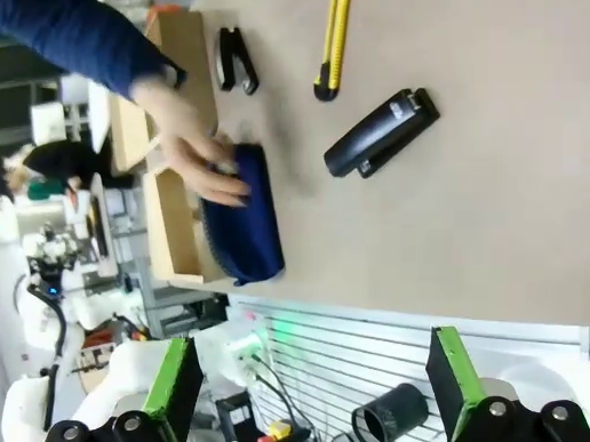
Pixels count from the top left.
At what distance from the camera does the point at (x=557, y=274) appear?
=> 0.276 m.
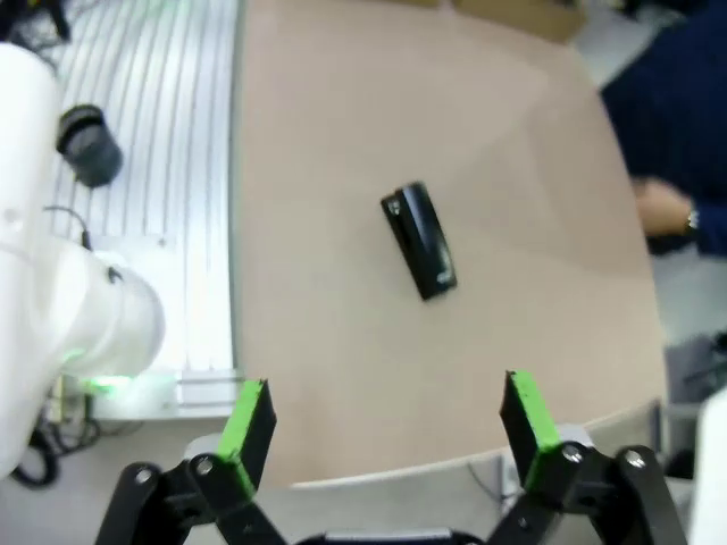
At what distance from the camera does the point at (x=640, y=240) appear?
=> 0.554 m.
